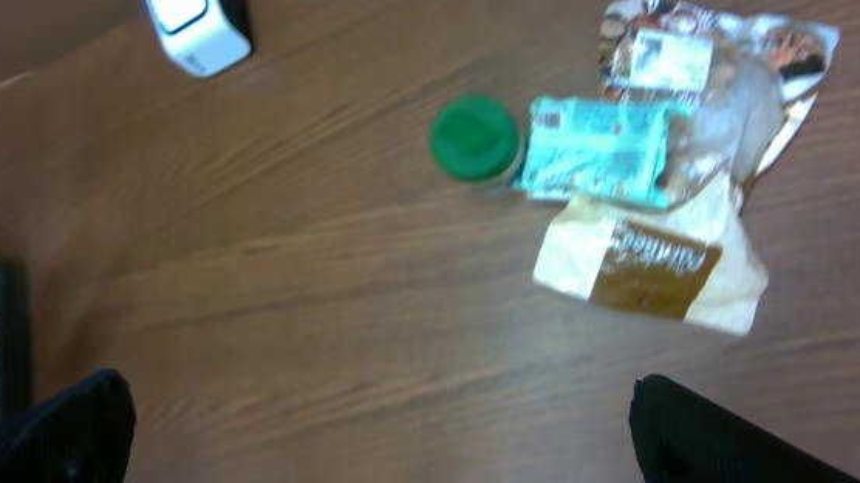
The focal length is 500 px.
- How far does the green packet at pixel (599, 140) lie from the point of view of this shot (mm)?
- 360 mm
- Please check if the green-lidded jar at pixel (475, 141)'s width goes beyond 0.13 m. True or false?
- false
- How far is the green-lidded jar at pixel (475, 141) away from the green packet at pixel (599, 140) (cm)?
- 8.8 cm
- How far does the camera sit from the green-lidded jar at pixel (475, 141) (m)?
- 0.376 m
